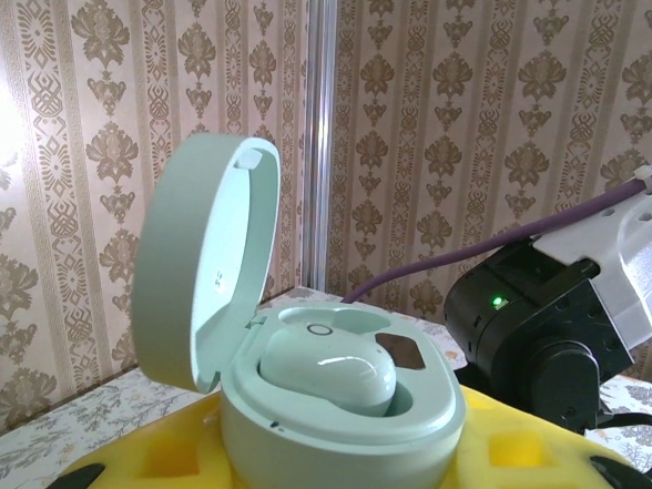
As seen in the photo, which lies farther from the camera: pixel (378, 233) or pixel (454, 140)?
Options: pixel (454, 140) | pixel (378, 233)
pixel (378, 233)

I'd like the distance from the camera to pixel (34, 274).
Options: 19.3 in | 8.6 in | 5.8 in | 12.9 in
19.3 in

Depth-wise, pixel (528, 450) or pixel (94, 128): which comes first?
Options: pixel (94, 128) | pixel (528, 450)
pixel (528, 450)

Could you estimate how far pixel (53, 114) is from the camera?
Options: 39.5 in | 82.9 in | 18.9 in
18.9 in

Please report the distance between the lens and pixel (53, 289).
Options: 11.7 in | 6.9 in | 20.1 in
20.1 in

What's the 3D distance pixel (94, 128) to pixel (528, 450)?
Options: 22.5 in | 36.1 in
22.5 in

Estimate the distance that separates pixel (53, 289) and pixel (34, 274).
Options: 1.2 in | 0.6 in
1.2 in

